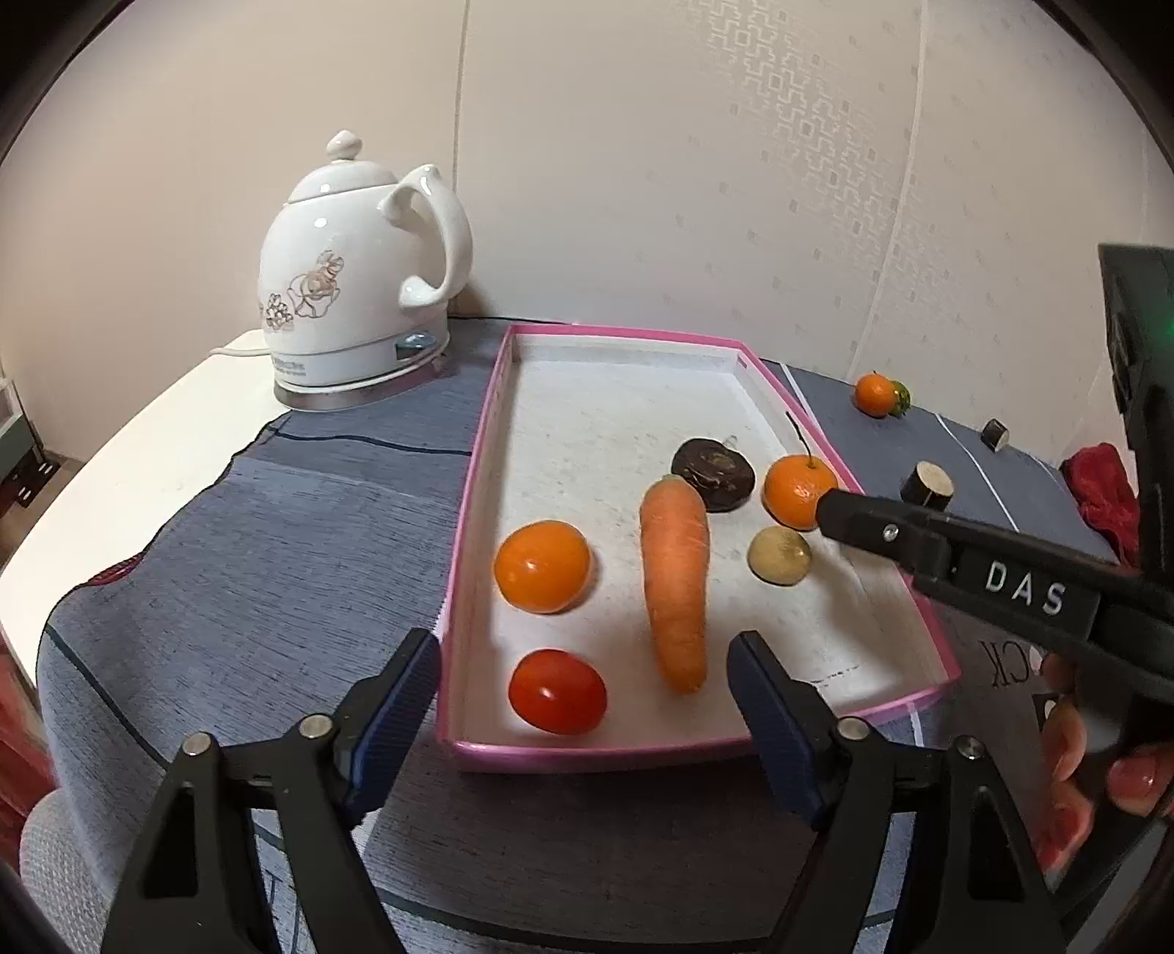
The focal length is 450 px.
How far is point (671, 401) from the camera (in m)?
0.301
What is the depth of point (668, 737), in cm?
13.5
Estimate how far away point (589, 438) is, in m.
0.259
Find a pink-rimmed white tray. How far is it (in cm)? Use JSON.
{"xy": [588, 412], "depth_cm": 28.0}
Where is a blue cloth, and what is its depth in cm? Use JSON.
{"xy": [283, 588], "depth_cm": 16.3}
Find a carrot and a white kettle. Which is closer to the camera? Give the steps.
Carrot: at (674, 528), depth ≈ 17.4 cm
White kettle: at (352, 312), depth ≈ 23.5 cm
Compare the depths: 17.4 < 23.5
Closer: carrot
